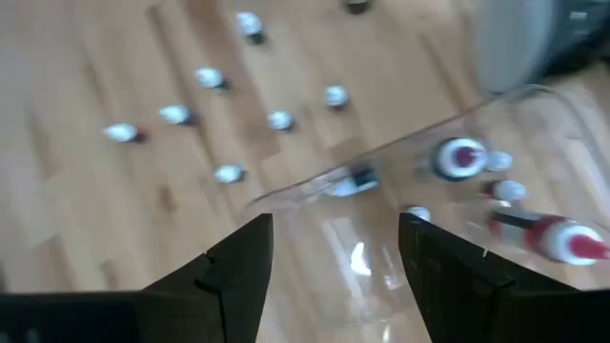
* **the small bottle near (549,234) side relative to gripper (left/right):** Right.
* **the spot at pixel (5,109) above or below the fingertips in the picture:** Above.
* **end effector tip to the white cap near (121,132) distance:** 32 centimeters.
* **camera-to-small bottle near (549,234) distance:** 22 centimeters.
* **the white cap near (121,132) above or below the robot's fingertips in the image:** Above.
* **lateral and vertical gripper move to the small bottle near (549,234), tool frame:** Right: 16 centimeters, down: 6 centimeters.
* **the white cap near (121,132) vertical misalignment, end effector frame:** Down: 2 centimeters.
